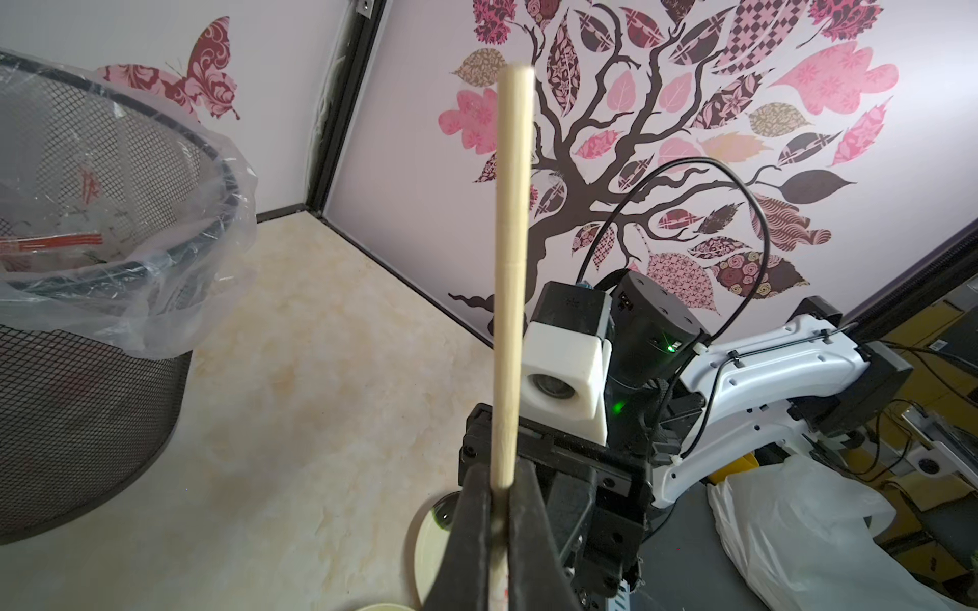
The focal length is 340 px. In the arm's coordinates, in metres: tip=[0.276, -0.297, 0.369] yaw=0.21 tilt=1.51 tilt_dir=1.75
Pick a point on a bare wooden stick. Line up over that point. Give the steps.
Bare wooden stick: at (517, 79)
Going straight down, the gripper lands: below the picture
Gap right in the picture ≈ -0.040 m
Gap up in the picture ≈ 0.004 m
Picture right, in the arm's axes = (cos(yaw), sin(yaw)) = (cos(0.21), sin(0.21)) = (0.978, 0.208)
Picture up, in the arm's axes = (-sin(yaw), cos(yaw)) = (-0.208, 0.978)
Move = gap right · picture right + gap up · picture up = -0.040 · (0.978, 0.208) + 0.004 · (-0.208, 0.978) = (-0.040, -0.004) m
Target = tip + move = (0.276, -0.297) + (-0.040, -0.004) = (0.236, -0.301) m
Length of the move = √((-0.040)² + (-0.004)²) = 0.040 m
Lined up to begin with (within 0.02 m)? 0.040 ≥ 0.02, so no
